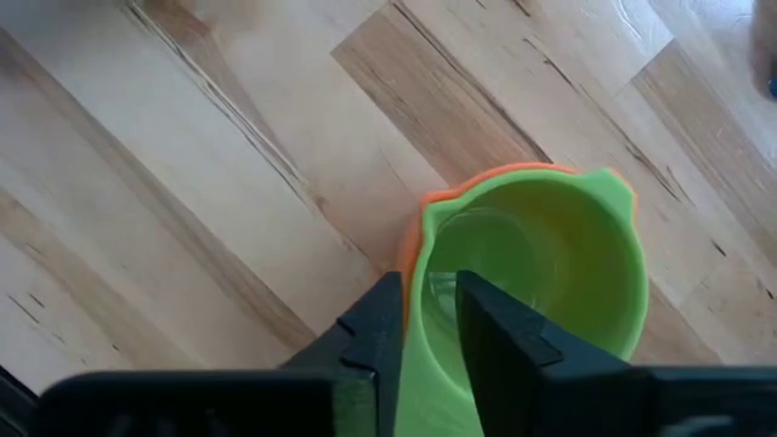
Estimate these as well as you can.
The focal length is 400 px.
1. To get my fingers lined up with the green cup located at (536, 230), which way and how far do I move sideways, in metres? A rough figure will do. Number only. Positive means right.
+0.05
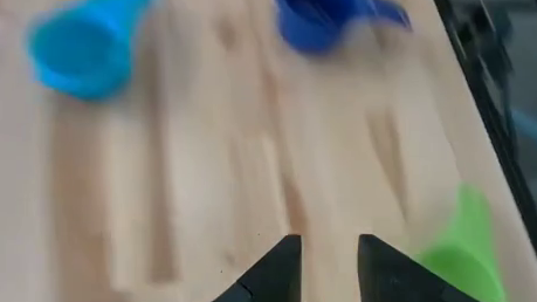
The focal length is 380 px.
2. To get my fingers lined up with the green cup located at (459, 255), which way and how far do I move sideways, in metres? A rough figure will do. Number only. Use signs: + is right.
+0.11
